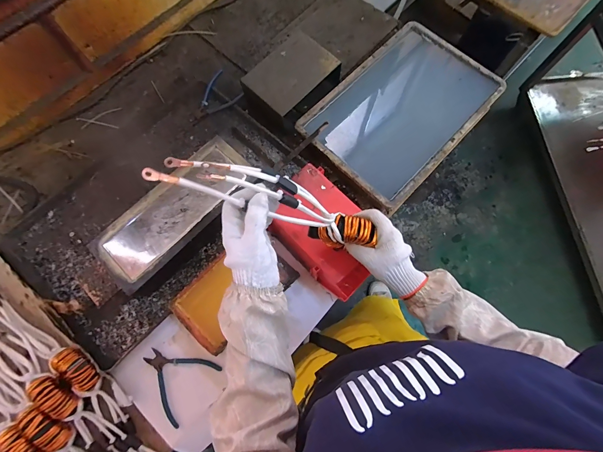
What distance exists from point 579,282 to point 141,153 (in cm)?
173.9

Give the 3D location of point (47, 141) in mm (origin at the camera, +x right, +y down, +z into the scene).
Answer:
(-636, -211, 726)

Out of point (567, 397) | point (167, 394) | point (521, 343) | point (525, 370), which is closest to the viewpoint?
point (567, 397)

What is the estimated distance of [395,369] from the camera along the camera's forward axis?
0.265 m

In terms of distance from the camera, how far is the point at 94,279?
0.555 meters

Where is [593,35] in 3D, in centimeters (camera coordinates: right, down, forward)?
(118.6, -77.4, 117.9)

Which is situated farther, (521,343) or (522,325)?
(522,325)

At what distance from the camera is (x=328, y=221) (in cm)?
42.2

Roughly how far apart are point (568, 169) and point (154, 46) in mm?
1886

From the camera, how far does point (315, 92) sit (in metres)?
0.749

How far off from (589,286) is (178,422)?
1.624m

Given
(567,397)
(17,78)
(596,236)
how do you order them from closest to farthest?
1. (567,397)
2. (17,78)
3. (596,236)

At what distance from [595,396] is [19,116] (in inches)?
43.52

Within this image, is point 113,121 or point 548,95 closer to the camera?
point 113,121

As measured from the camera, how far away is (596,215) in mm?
1279

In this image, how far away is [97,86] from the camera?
2.588 feet

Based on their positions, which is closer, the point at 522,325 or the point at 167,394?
the point at 167,394

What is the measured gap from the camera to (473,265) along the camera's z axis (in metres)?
1.390

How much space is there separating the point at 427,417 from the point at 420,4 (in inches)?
89.04

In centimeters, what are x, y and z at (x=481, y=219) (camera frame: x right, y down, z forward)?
(89.3, -3.5, 143.8)

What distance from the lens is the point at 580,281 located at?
49.54 inches

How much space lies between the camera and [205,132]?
718 mm

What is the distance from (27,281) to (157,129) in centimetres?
43.3
